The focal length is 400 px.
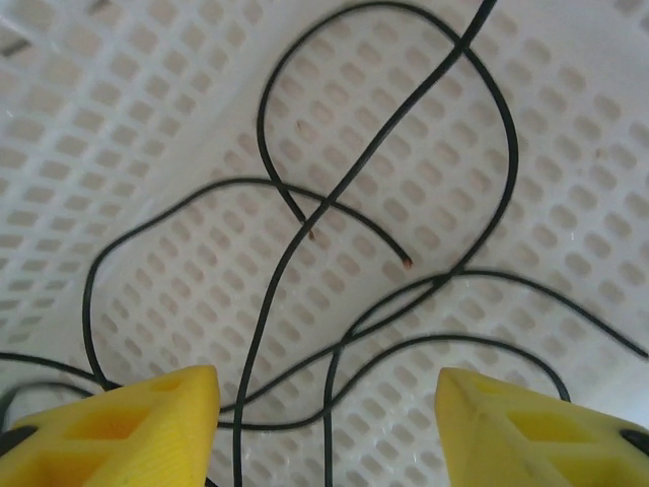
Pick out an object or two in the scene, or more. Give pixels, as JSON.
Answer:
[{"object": "black wires", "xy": [322, 202]}]

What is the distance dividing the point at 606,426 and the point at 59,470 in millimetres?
88

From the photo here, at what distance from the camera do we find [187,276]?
6.75 inches

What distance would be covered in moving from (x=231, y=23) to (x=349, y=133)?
2.28 inches

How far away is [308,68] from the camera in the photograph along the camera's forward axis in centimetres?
15.5

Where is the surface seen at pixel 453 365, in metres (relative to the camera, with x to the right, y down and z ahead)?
(0.052, 0.048, 0.156)

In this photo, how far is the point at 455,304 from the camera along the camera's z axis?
0.15m

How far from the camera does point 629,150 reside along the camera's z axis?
5.46 inches

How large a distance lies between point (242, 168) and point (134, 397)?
10.6 centimetres

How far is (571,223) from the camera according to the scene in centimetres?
14.4

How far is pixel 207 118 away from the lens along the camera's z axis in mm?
159

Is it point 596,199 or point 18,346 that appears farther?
point 18,346

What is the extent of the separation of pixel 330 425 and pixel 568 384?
0.308 ft

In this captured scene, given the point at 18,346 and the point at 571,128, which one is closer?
the point at 571,128

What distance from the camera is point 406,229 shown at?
154mm

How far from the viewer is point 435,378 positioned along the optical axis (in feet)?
0.52

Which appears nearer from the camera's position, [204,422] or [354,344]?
[204,422]

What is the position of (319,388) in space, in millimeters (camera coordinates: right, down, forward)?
(-1, 60, 166)
